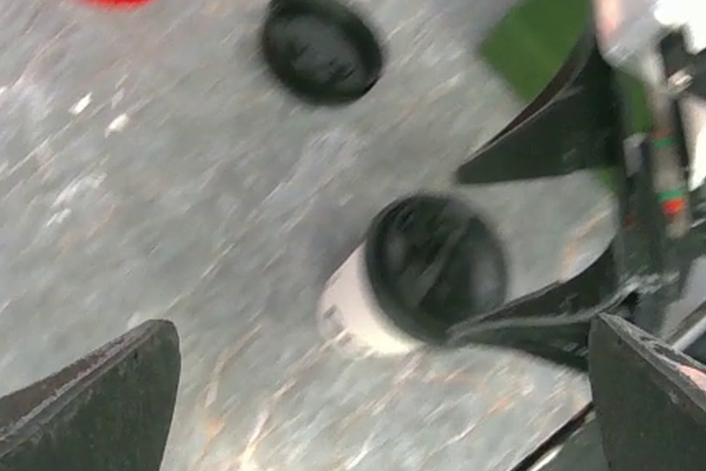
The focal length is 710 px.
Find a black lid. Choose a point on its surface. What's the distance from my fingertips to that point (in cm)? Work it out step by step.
Where the fingertips would meet: pixel (380, 335), depth ≈ 14.9 cm
Black lid: pixel (323, 50), depth ≈ 51.8 cm
Ahead = object depth − fingertip depth = 51.8 − 14.9 = 36.9 cm
Right of the fingertips ≈ -4.6 cm
Down from the fingertips ≈ -16.1 cm
Distance = √(ahead² + right² + down²) = √(36.9² + (-4.6)² + (-16.1)²) = 40.5 cm
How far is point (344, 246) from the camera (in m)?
0.50
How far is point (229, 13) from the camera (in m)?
0.52
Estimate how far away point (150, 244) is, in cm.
43.7
